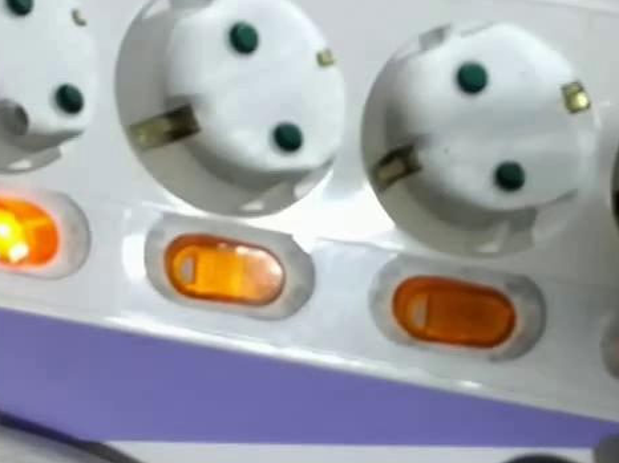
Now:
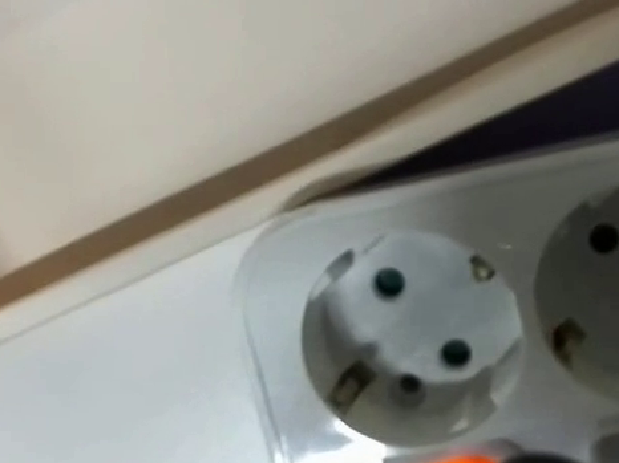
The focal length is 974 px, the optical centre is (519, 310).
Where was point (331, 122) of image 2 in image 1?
out of view
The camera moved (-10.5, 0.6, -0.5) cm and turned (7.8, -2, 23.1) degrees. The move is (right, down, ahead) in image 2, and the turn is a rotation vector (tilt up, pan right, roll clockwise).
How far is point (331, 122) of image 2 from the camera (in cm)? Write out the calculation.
In image 1: out of view, so can't triangulate
Depth ≈ 20.0 cm
